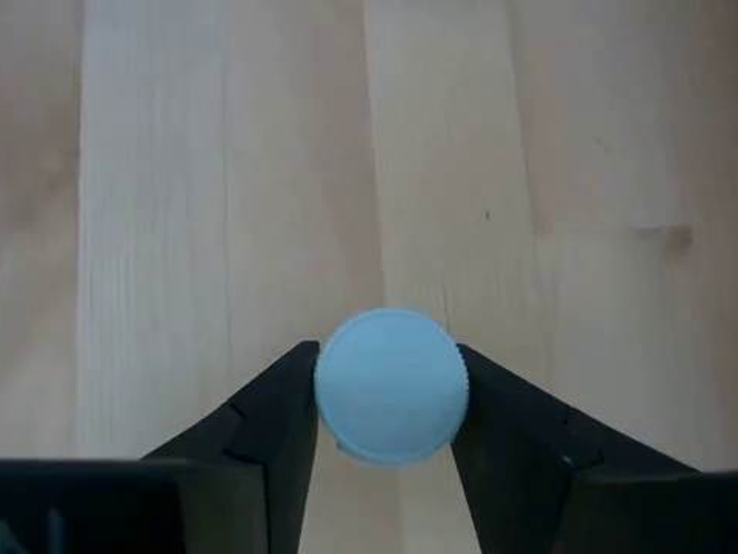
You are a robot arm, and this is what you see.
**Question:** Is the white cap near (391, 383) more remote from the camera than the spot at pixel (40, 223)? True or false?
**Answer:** False.

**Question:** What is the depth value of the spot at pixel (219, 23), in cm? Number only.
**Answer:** 16.1

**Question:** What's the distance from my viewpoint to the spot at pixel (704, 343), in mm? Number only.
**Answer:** 151

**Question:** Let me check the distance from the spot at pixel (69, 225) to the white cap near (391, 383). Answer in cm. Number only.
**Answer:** 11.8

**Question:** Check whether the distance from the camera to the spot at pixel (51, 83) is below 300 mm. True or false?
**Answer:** True.

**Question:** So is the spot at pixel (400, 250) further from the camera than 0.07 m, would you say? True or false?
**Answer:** True.

